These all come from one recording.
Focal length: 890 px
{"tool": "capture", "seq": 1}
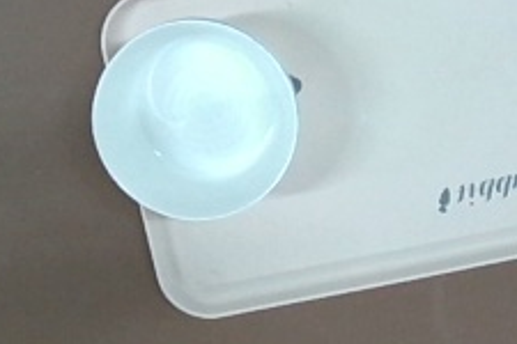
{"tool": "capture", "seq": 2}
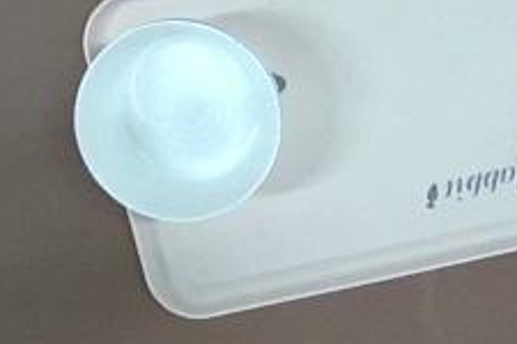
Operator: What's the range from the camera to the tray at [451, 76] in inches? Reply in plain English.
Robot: In camera coordinates, the tray at [451, 76] has a depth of 22.4 inches.
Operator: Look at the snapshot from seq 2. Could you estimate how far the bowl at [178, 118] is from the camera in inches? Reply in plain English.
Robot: The bowl at [178, 118] appears at a camera distance of 21.9 inches.
